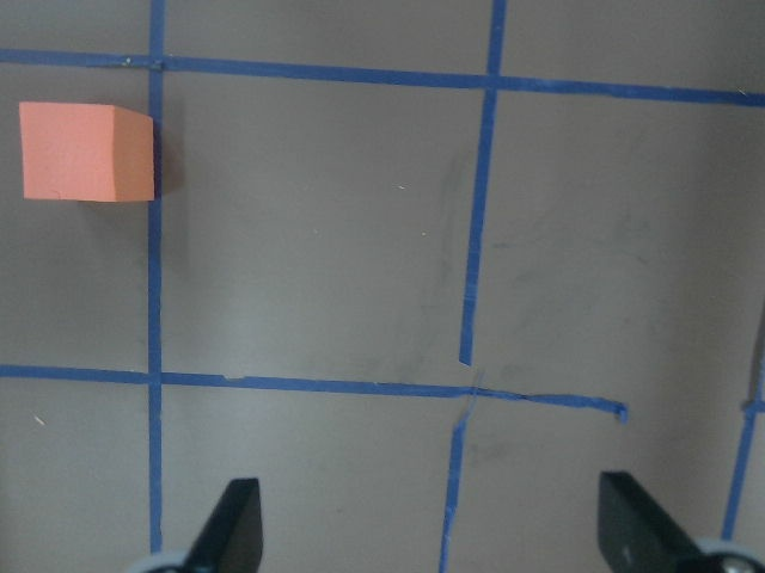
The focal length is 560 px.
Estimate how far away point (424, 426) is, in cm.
44.8
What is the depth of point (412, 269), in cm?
42.6
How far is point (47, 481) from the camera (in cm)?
45.2
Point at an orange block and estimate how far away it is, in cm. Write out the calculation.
Pixel: (86, 152)
Opposite edges: (86, 104), (86, 199)
Size in pixels = 199 - 104 = 95 px
Actual size ≈ 5.9 cm
Distance = focal length × actual size / size in pixels = 560 × 5.9 / 95 = 34.8 cm
